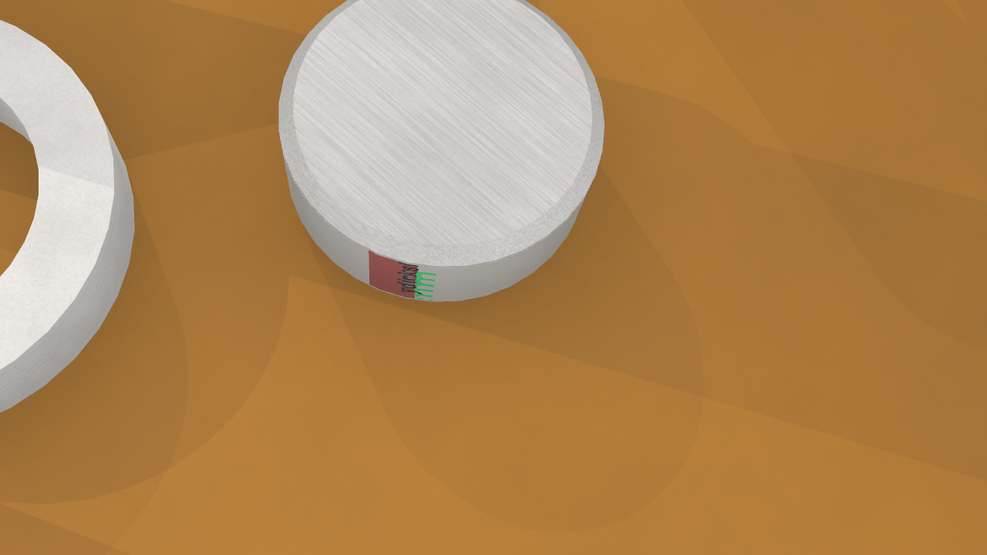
- Need the farther of the spot at pixel (566, 17) and the can at pixel (439, 142) from the camera.
- I'd go with the spot at pixel (566, 17).
- Can you tell how far the spot at pixel (46, 109) is from the camera?
- The spot at pixel (46, 109) sits about 275 millimeters away.
- Estimate how far from the lens the spot at pixel (325, 0) is.
- 323 millimeters.
- What's the z-distance of the spot at pixel (870, 337) from the camera?
- Somewhere near 302 millimeters.
- Estimate the camera's range to the spot at pixel (578, 227).
- It's about 305 millimeters away.
